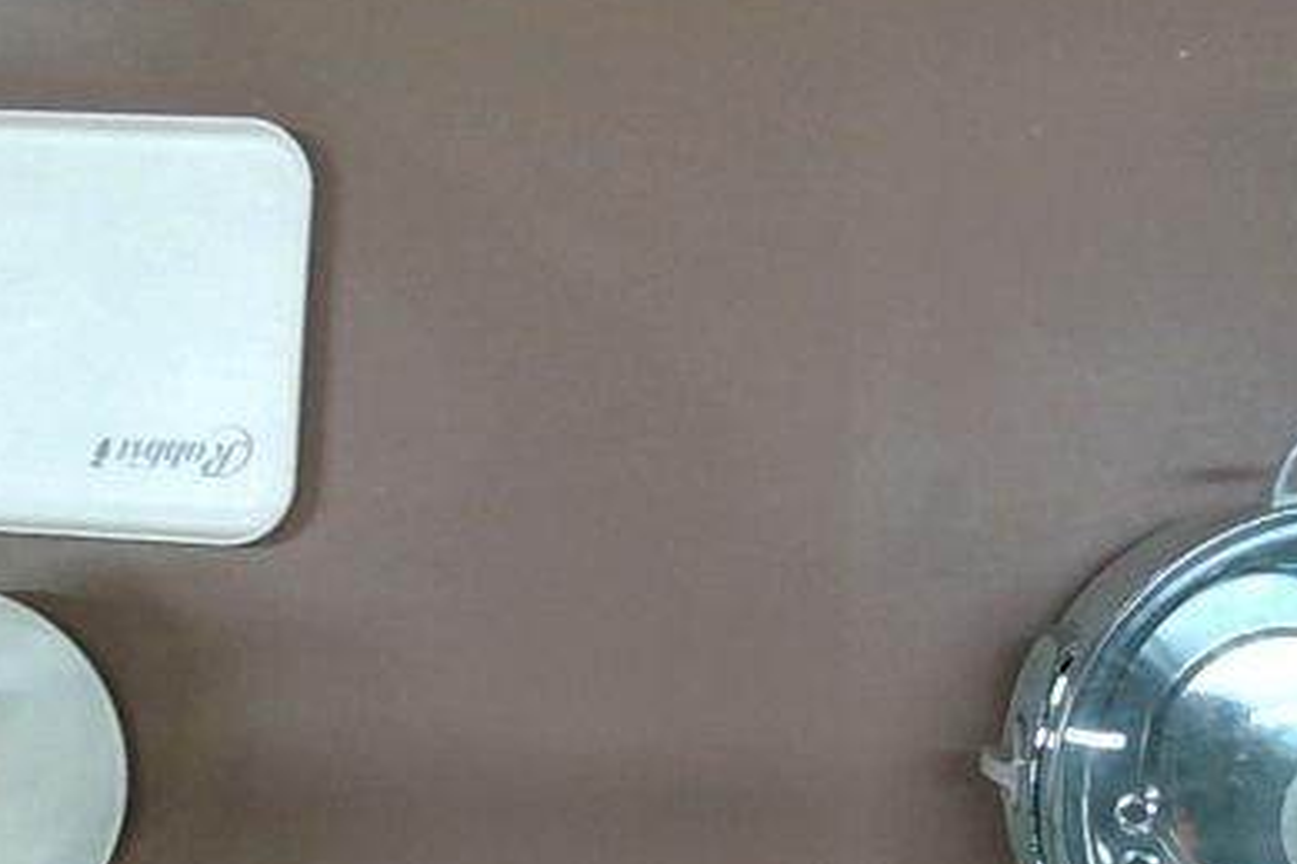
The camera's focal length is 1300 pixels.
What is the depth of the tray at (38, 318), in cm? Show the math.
Real span ≈ 22.0 cm
Edge pixels: (27, 533), (41, 113)
Apparent span = √((41 − 27)² + (533 − 113)²) = 420 px
Distance from the camera = focal length × real span ÷ apparent span = 1300 × 22.0 ÷ 420 = 68.1 cm
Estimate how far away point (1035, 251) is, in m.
0.64
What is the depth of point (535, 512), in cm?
66.2
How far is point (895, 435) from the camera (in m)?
0.65
